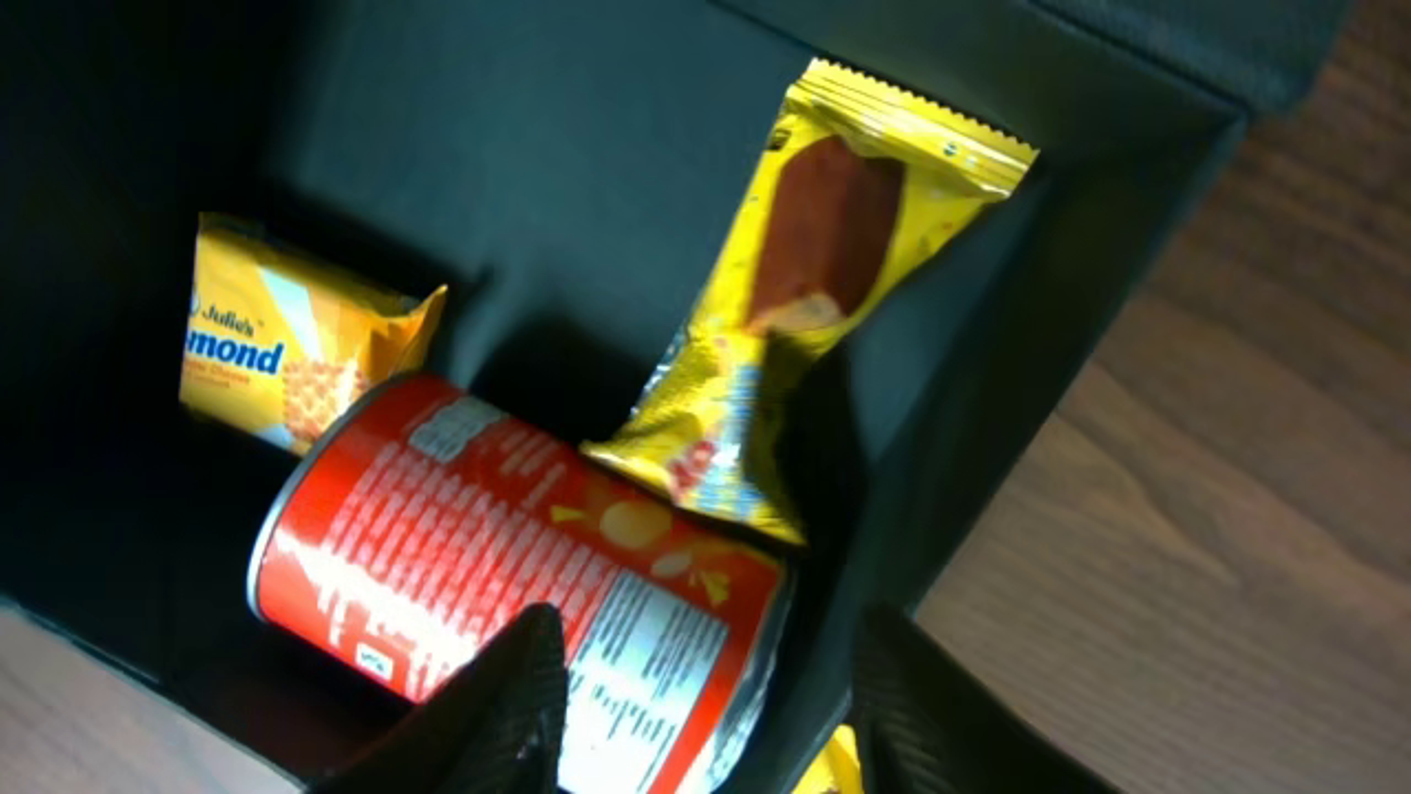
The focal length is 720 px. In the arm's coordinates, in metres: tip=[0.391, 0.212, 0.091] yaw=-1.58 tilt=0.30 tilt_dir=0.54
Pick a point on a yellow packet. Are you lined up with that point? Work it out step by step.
Yellow packet: pixel (878, 173)
Where the gripper would land: (743, 512)
Offset right in the picture ≈ 0.025 m
Offset up in the picture ≈ 0.070 m
Picture right, in the arm's axes = (cos(yaw), sin(yaw)) = (cos(-1.58), sin(-1.58)) = (-0.009, -1.000)
Picture up, in the arm's axes = (-sin(yaw), cos(yaw)) = (1.000, -0.009)
Move = offset right × picture right + offset up × picture up = 0.025 × (-0.009, -1.000) + 0.070 × (1.000, -0.009) = (0.070, -0.026) m
Goal = tip + move = (0.391, 0.212) + (0.070, -0.026) = (0.461, 0.186) m
Distance to move = √(0.070² + (-0.026)²) = 0.075 m
Lined up (within 0.02 m)? 0.075 ≥ 0.02, so no
